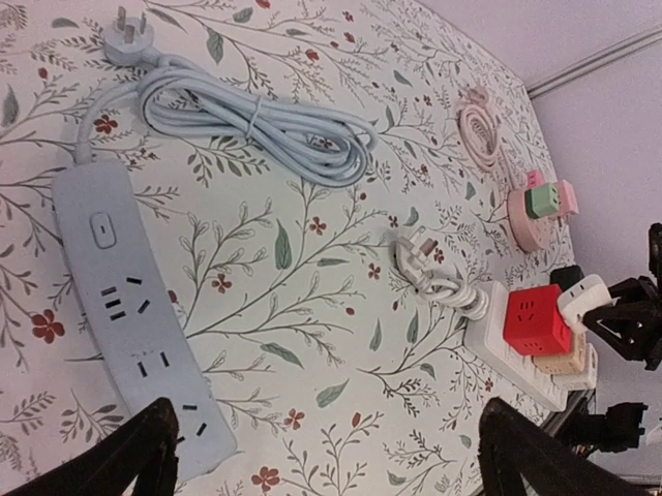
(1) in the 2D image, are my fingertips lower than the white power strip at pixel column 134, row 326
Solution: Yes.
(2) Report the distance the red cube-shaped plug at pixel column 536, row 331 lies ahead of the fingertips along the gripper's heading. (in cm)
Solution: Looks like 17.9 cm.
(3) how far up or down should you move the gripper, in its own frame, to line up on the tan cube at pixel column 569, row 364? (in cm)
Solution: The up/down move of the end effector in its own frame that lines it up with the tan cube at pixel column 569, row 364 is 19.7 cm down.
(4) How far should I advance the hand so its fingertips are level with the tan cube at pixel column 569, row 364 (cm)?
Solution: It's 19.4 cm.
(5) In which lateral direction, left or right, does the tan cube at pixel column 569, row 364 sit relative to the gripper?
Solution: The answer is right.
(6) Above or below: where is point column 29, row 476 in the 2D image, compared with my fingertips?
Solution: In the 2D image, point column 29, row 476 is below the fingertips.
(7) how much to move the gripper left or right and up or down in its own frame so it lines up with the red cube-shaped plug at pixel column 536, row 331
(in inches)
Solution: The sideways and vertical offset from the gripper's axis to the red cube-shaped plug at pixel column 536, row 331 is 8.2 in to the right and 4.8 in down.
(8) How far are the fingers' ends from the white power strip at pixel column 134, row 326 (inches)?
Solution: Around 4.4 in, I'd say.
